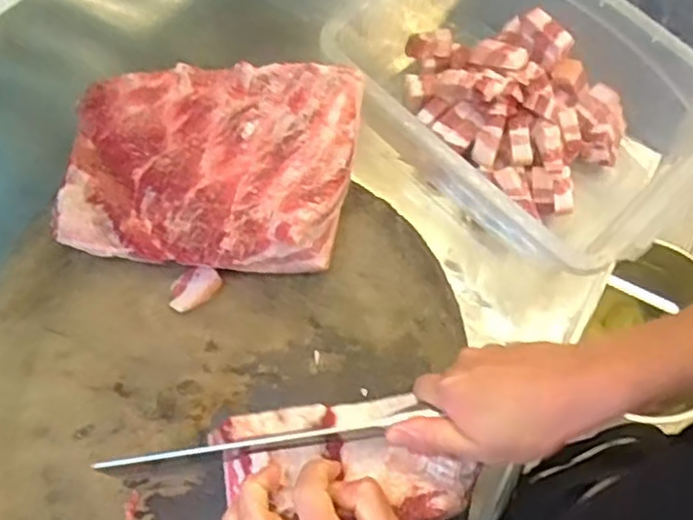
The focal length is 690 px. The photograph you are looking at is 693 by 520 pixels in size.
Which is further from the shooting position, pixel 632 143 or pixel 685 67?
pixel 632 143

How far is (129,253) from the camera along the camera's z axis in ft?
1.805

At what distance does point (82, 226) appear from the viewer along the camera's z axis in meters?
0.542

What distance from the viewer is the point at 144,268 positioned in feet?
1.856

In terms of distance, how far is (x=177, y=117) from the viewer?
1.822 ft

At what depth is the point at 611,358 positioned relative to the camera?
1.287 feet

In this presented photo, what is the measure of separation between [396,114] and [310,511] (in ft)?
1.102

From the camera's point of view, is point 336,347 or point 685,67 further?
point 685,67

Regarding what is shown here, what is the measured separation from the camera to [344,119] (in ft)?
1.789

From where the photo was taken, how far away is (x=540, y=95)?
0.642m

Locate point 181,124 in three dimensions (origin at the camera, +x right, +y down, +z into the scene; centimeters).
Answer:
(-13.3, -10.9, 55.4)

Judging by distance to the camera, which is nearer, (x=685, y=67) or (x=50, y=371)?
(x=50, y=371)

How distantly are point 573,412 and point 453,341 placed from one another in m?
0.158

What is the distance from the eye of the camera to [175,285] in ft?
1.833

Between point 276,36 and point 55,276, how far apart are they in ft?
1.208

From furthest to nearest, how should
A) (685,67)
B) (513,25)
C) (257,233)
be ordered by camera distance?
1. (513,25)
2. (685,67)
3. (257,233)

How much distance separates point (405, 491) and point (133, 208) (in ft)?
0.980

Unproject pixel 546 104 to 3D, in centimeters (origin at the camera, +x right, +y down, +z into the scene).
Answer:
(18.7, -14.5, 64.2)

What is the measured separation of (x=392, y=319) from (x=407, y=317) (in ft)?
0.039

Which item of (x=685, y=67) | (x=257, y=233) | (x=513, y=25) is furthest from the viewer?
(x=513, y=25)

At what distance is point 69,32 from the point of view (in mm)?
749

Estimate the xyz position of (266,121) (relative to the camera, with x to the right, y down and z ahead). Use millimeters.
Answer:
(-63, -109, 543)

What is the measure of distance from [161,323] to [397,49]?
0.368m
